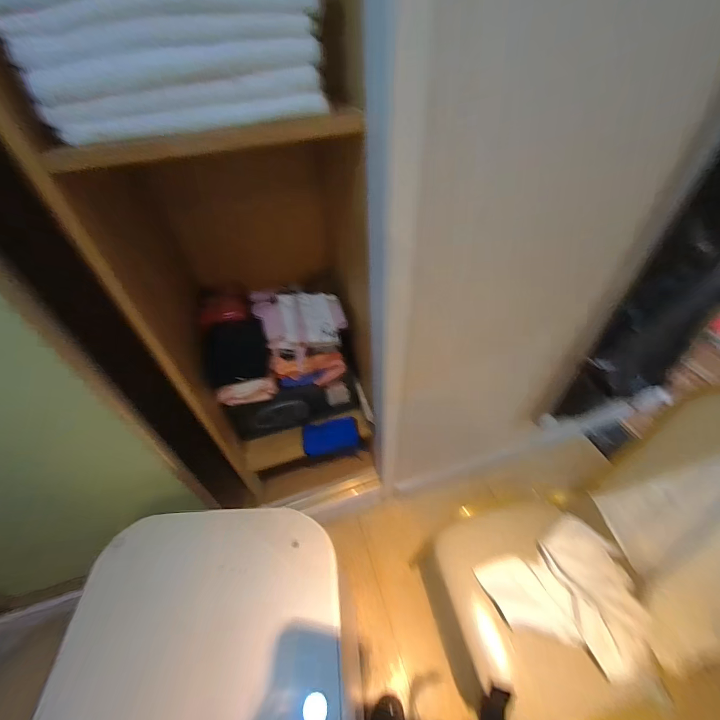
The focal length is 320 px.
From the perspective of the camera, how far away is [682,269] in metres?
0.770

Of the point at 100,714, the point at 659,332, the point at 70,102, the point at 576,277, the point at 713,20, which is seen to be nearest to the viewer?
the point at 70,102

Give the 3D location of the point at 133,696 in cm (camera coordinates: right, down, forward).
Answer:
(-43.7, 64.9, 62.4)

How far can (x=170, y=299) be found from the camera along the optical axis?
689 mm

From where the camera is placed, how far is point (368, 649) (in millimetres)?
985

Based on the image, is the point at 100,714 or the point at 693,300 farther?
the point at 693,300

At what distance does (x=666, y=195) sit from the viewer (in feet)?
2.186

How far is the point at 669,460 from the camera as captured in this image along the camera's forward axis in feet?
2.216

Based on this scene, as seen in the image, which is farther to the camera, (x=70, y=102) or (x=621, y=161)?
(x=621, y=161)

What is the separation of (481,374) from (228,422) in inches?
30.95

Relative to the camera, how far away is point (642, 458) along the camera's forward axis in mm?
741

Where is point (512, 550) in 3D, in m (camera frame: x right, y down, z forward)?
(0.373, 0.466, 0.791)

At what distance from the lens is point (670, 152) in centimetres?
64.0

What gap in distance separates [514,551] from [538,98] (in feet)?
3.532

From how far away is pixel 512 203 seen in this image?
0.863m

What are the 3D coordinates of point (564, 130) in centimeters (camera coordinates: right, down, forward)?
(47.4, -53.0, 74.9)

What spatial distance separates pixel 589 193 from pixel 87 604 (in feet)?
4.653

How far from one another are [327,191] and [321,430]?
73.7cm

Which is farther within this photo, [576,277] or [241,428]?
[241,428]

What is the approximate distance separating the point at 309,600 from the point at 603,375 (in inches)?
43.42

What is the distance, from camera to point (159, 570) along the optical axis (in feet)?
2.291

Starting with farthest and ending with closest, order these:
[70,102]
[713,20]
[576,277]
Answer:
[576,277] > [713,20] > [70,102]

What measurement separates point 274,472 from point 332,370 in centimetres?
49.8
